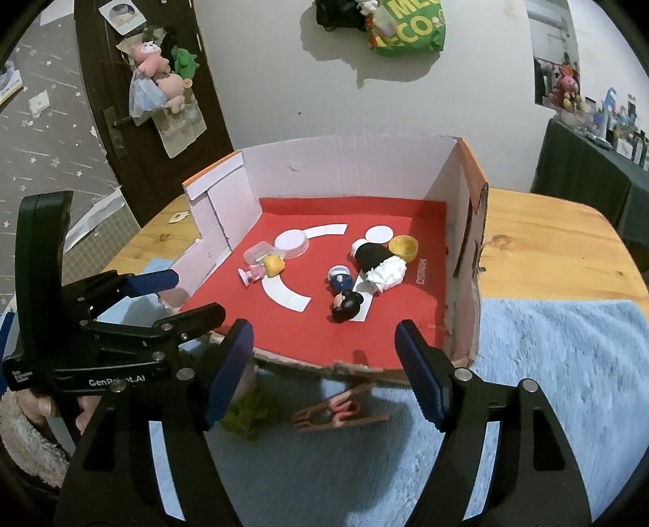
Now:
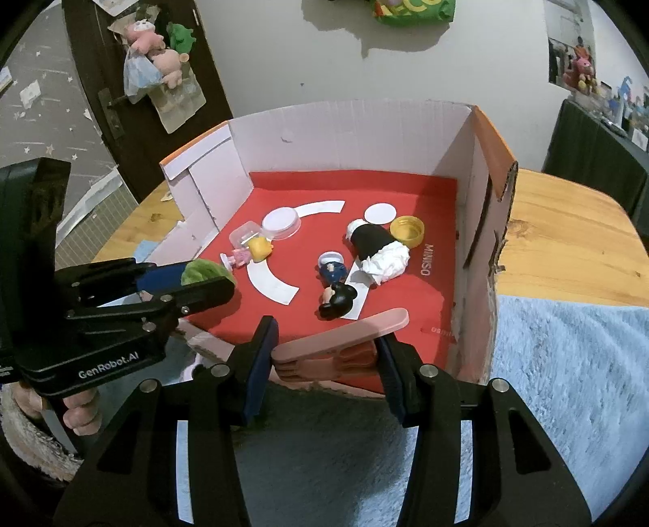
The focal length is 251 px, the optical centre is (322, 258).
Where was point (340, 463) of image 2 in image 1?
[356, 446]
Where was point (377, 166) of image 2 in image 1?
[375, 193]
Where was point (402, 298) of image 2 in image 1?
[402, 303]
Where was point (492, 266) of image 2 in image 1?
[475, 268]
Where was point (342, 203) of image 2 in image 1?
[345, 226]
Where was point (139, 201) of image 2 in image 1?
[141, 222]
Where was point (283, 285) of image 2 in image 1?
[297, 295]
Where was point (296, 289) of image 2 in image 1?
[309, 298]
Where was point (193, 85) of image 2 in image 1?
[194, 110]
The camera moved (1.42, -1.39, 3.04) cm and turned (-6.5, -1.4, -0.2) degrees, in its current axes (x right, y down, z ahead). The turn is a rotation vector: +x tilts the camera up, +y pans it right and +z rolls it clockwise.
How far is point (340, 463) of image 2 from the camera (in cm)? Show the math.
Match in image 1: (356, 446)
Lens distortion: too large to triangulate
Estimated depth: about 11.1 cm
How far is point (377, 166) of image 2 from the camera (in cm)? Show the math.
Match in image 1: (375, 193)
Lens distortion: small
With the camera's turn undone = (375, 193) rotated by (6.5, 1.4, 0.2) degrees = (384, 161)
Shift in x = 384 - 377 = 7 px, too small to triangulate
Estimated depth: about 24.7 cm
